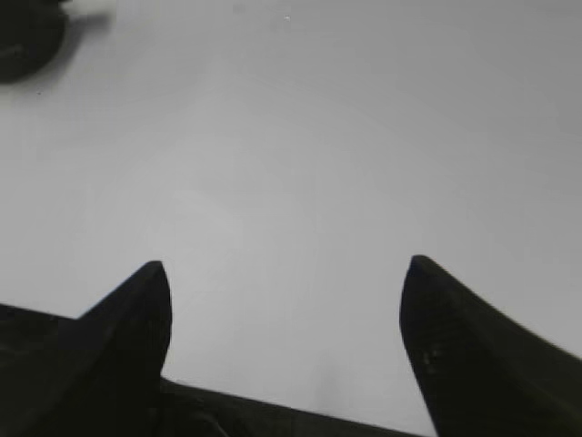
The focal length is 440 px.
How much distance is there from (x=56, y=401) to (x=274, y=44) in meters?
0.323

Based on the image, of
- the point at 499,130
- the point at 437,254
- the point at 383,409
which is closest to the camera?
the point at 383,409

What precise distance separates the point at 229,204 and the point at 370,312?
11.7 centimetres

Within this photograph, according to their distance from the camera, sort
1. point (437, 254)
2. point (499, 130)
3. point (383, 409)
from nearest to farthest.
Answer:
point (383, 409), point (437, 254), point (499, 130)

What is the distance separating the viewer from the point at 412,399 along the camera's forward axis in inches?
10.14

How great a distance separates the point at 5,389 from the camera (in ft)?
0.215

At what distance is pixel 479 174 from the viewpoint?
1.006ft

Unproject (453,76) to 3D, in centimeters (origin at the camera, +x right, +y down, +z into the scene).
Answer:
(11.9, -9.3, 33.4)

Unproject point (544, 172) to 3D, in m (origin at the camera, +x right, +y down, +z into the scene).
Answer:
(0.171, -0.020, 0.306)

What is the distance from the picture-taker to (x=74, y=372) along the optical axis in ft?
0.231

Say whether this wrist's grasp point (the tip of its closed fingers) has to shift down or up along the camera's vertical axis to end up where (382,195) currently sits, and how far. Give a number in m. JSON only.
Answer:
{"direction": "up", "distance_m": 0.030}

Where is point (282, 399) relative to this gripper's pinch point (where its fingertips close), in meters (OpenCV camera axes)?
(-0.005, 0.089, 0.139)

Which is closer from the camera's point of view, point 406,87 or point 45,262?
point 45,262

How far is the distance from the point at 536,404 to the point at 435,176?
0.256 metres

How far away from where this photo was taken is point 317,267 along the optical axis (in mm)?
289

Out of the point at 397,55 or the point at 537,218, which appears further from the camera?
the point at 397,55

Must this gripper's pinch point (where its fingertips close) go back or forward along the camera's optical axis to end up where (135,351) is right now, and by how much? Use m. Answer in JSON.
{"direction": "back", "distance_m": 0.026}

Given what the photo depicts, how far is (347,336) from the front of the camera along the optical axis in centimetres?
27.3

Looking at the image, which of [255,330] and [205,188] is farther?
[205,188]

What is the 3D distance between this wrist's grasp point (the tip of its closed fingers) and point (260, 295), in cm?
16.7

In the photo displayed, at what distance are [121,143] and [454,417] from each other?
11.54 inches

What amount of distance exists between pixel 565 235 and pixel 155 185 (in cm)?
27.4

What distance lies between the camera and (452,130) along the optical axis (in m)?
0.319

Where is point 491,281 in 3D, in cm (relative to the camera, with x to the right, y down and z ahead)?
(12.4, 5.0, 28.1)

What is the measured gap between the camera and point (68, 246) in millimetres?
298

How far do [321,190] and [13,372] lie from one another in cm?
24.7

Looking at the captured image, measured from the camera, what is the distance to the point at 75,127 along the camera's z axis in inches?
12.99
